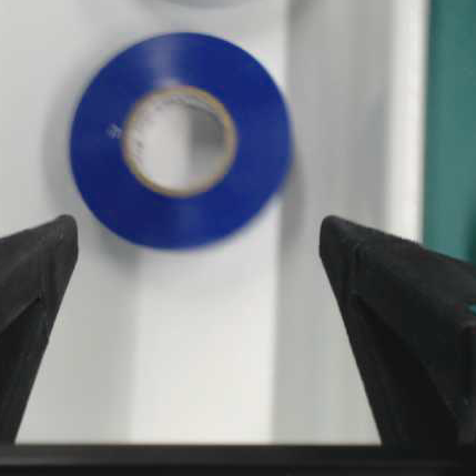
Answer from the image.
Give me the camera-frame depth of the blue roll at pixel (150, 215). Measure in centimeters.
23.1
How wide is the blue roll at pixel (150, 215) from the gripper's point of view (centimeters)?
7.3
